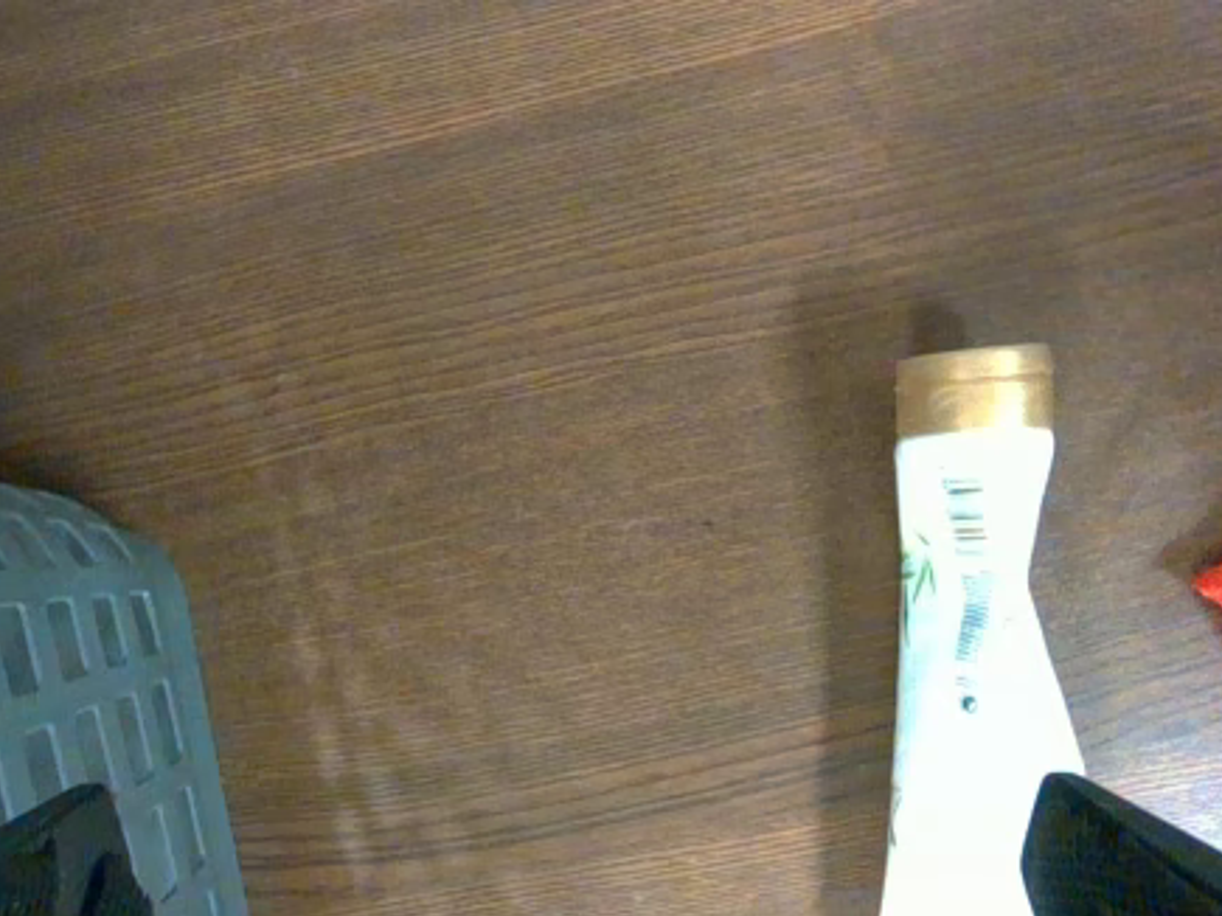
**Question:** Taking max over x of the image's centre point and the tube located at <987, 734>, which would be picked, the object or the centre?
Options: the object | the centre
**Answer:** the object

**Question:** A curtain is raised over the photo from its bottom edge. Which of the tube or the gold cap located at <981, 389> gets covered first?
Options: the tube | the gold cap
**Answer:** the tube

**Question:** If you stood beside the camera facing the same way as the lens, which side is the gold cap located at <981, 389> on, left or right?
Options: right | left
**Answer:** right

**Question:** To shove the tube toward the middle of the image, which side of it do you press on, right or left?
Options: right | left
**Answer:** right

